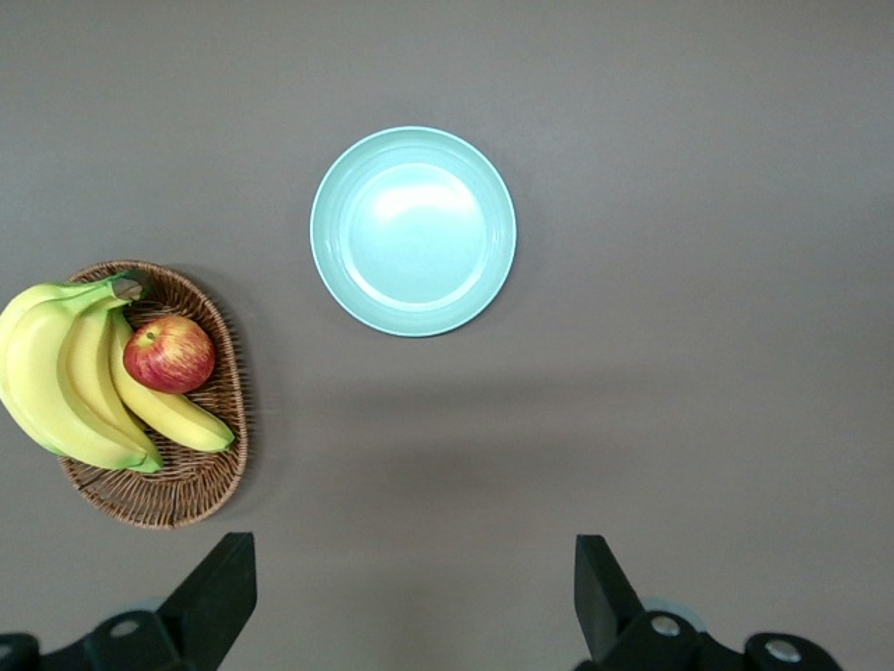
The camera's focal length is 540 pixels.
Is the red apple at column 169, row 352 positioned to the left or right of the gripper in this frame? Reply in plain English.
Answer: Compared with the jaws, the red apple at column 169, row 352 is off to the left.
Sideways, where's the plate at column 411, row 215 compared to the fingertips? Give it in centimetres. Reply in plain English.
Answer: Seen from the wrist camera, the plate at column 411, row 215 is offset from the fingertips by 3.0 centimetres left.
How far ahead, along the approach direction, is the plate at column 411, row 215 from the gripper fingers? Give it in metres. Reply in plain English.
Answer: Depth-wise, along the approach, the plate at column 411, row 215 lies in front of the fingers by 0.384 metres.
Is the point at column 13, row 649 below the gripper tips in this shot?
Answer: Yes.
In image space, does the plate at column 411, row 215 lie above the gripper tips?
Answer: Yes.
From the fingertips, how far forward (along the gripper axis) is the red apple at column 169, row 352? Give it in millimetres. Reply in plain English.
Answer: Along the gripper's pointing direction, the red apple at column 169, row 352 lies ahead of the fingertips by 331 millimetres.
